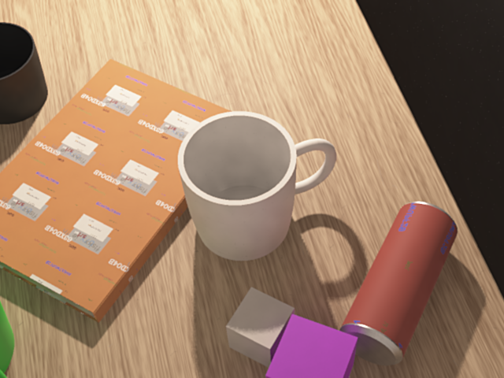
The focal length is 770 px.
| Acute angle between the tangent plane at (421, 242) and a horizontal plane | 10° |
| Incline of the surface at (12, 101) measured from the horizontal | 86° |
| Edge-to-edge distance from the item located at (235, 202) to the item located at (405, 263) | 0.07 m |
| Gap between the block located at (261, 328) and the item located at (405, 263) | 0.04 m |
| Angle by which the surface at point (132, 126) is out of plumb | 90° |
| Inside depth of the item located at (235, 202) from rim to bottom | 0.09 m |
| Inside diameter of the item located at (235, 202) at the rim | 0.09 m |
